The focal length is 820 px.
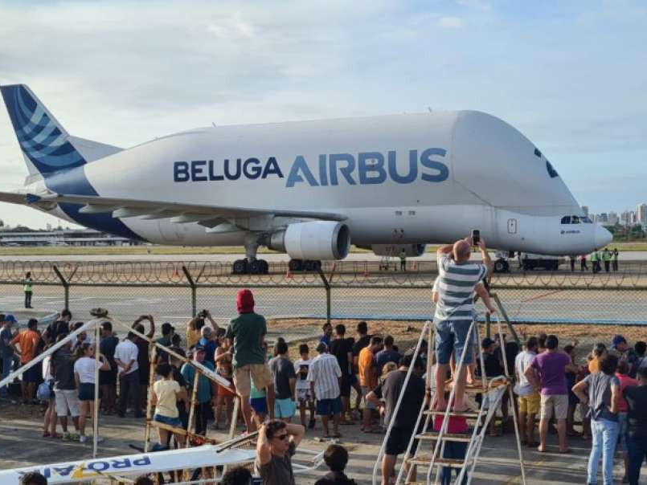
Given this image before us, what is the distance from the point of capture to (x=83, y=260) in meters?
65.2

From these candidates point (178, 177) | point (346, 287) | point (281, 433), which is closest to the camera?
point (281, 433)

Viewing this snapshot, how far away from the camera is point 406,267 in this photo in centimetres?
4085

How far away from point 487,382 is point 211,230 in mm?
28682

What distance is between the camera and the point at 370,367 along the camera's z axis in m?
11.8

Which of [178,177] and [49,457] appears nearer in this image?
[49,457]

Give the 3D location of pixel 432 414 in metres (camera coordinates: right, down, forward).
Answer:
(1.05, 1.66, 7.92)

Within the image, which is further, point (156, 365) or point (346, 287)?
point (346, 287)

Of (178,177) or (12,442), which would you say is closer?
(12,442)

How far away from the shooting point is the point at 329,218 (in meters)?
33.7

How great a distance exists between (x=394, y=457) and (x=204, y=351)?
14.7 feet

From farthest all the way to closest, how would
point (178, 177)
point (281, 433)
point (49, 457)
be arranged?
1. point (178, 177)
2. point (49, 457)
3. point (281, 433)

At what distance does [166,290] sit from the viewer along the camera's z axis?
34.5 meters

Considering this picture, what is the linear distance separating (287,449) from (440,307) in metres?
2.75

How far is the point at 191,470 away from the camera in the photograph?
24.4ft

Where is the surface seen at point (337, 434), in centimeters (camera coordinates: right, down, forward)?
(21, 273, 1170)

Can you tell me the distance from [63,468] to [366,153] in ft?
89.5

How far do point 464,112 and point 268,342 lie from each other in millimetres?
17629

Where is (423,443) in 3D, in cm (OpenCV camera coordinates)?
(135, 273, 1117)

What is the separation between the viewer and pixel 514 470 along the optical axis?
32.4 ft

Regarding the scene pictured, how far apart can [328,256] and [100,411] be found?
1865cm

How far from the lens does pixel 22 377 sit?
46.5 ft

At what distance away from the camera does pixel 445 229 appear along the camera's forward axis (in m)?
32.0
